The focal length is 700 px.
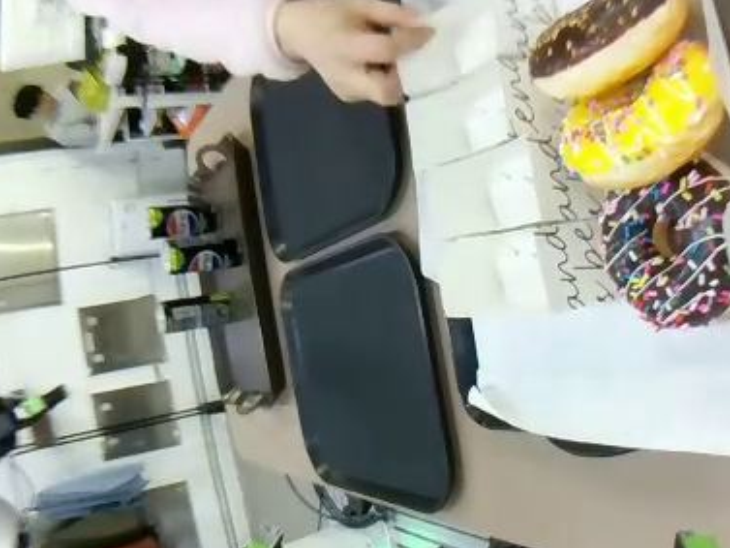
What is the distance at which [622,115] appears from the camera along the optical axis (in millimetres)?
297

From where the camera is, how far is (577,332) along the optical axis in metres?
0.415

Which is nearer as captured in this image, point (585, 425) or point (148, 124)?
point (585, 425)

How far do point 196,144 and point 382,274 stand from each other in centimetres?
65.9

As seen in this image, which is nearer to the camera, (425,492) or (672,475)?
(672,475)

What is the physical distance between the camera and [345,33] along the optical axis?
512 mm

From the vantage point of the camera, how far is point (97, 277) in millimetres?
4117

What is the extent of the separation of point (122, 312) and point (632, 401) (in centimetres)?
414.9

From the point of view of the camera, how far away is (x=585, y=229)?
1.227ft

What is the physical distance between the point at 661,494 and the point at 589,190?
7.54 inches

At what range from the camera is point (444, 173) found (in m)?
0.509

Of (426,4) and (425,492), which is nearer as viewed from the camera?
(426,4)

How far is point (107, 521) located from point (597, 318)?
14.146 ft

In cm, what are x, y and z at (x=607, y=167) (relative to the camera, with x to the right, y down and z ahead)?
(10.6, -4.9, 29.9)

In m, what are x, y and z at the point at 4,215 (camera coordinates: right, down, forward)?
(-2.194, -0.394, 3.901)

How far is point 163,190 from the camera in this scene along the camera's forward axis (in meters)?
4.318

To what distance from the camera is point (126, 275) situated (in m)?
4.194

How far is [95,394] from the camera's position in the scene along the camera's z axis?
406.4 centimetres

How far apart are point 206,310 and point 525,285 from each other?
2.388 ft

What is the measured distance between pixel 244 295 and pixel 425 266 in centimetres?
51.5

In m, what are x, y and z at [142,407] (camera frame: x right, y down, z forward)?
(-1.399, 0.794, 4.179)

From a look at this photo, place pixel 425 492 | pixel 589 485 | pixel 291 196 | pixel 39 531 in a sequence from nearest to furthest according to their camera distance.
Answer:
pixel 589 485 → pixel 425 492 → pixel 291 196 → pixel 39 531

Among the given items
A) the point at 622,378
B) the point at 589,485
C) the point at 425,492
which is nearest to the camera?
the point at 622,378
